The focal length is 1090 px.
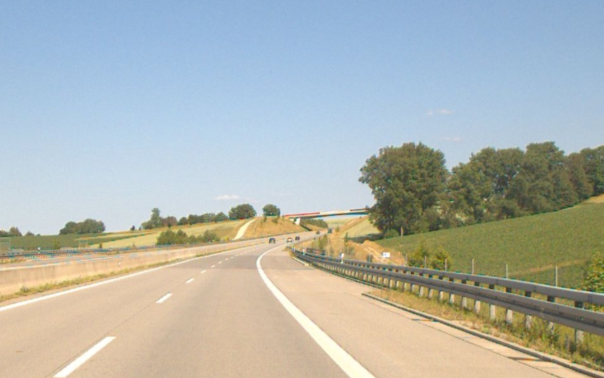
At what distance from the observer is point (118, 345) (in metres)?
17.1

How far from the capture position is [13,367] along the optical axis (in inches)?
542

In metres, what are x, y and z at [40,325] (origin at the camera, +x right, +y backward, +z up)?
(-5.06, -20.84, -2.51)

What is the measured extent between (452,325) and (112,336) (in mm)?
7882

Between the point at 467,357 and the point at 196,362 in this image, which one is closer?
the point at 196,362

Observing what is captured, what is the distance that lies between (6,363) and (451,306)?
52.0 feet

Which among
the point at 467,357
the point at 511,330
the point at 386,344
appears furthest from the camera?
the point at 511,330

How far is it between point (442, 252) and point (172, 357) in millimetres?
51926

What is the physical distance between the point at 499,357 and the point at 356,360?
2.19 metres

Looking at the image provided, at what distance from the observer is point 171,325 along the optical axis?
21.6 meters

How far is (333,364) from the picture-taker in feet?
47.9

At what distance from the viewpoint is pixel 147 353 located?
51.7 ft

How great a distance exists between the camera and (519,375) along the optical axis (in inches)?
538

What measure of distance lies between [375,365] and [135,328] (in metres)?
7.23

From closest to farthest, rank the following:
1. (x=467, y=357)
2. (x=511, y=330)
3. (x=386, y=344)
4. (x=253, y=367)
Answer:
(x=253, y=367) → (x=467, y=357) → (x=386, y=344) → (x=511, y=330)

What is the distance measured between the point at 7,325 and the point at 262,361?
8118 millimetres

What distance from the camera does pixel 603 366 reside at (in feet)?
48.6

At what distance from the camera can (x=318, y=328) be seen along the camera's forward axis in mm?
21341

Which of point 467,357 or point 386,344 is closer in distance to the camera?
point 467,357

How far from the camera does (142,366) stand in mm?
14054

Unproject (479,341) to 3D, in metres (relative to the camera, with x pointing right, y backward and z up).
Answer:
(3.05, -18.88, -2.50)

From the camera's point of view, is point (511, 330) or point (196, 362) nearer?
point (196, 362)

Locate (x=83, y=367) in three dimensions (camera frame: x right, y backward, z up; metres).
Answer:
(-2.80, -13.84, -2.18)
